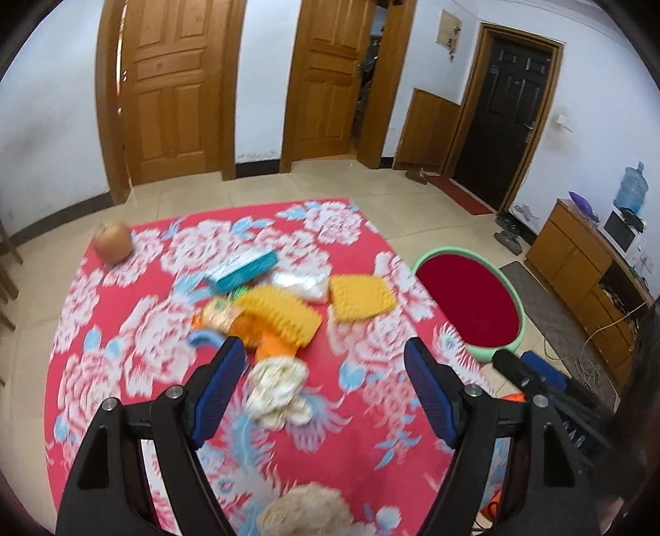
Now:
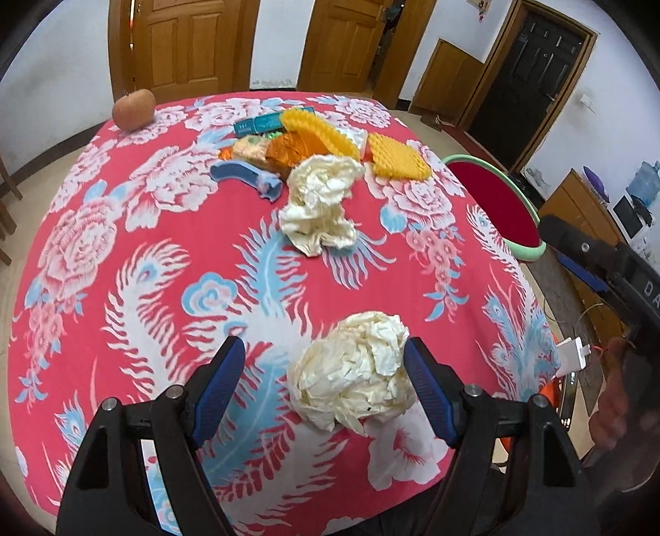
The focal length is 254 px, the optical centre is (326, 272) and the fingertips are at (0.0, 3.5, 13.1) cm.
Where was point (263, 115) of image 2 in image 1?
[228, 268]
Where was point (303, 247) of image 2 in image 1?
[269, 423]
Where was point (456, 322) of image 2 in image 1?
[405, 463]
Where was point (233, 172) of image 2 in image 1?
[207, 342]
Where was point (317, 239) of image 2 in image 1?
[279, 417]
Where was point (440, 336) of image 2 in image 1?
[387, 480]
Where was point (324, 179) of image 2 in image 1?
[275, 380]
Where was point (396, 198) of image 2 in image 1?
[357, 348]
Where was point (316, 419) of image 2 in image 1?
out of view
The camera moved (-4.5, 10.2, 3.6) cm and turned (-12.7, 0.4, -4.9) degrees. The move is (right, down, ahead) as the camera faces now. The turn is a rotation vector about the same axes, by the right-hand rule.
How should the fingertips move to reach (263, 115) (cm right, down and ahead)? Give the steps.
Match in image 1: (228, 268)
Lens distortion: too large to triangulate
Depth by eye ≈ 22.9 cm
Right of the camera ≈ -6.8 cm
Down from the camera ≈ -16.9 cm
From the fingertips = (right, down, depth) - fingertips = (-6.8, -16.9, 22.9) - (0.0, 3.5, 13.1) = (-6.8, -20.4, 9.8) cm
Would closing now pinch that exact spot? no
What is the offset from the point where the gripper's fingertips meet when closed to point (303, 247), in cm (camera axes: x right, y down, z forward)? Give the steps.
Match in image 1: (269, 423)
Lens distortion: too large to triangulate
Depth by eye ≈ 18.2 cm
Right of the camera = (x - centre x) × depth / focal length = (303 - 326) × 18.2 / 254 = -1.6 cm
Down from the camera = (y - centre y) × depth / focal length = (247 - 272) × 18.2 / 254 = -1.8 cm
From the fingertips = (right, down, depth) - fingertips = (-1.6, -1.8, 18.2) - (0.0, 3.5, 13.1) = (-1.6, -5.3, 5.1) cm
Would closing now pinch that exact spot? no
